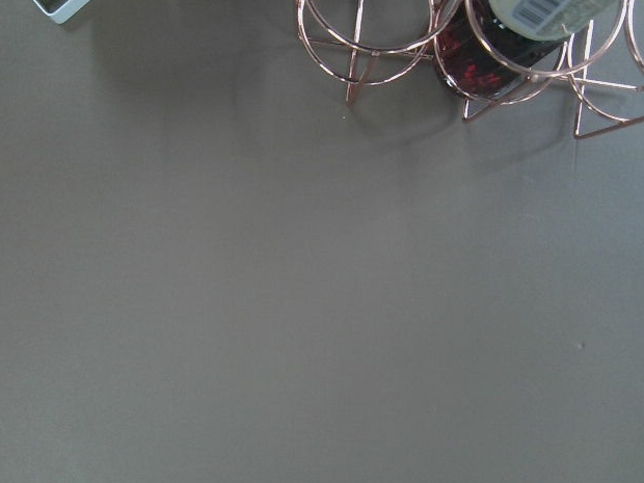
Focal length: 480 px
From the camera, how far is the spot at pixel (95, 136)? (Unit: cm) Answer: 36.0 cm
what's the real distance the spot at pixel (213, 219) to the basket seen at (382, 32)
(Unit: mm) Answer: 192 mm
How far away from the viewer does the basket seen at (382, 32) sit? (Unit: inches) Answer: 14.5 in
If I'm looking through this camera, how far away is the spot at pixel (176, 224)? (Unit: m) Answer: 0.366 m
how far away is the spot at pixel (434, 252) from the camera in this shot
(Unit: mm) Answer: 377 mm
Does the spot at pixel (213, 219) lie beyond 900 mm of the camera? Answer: No
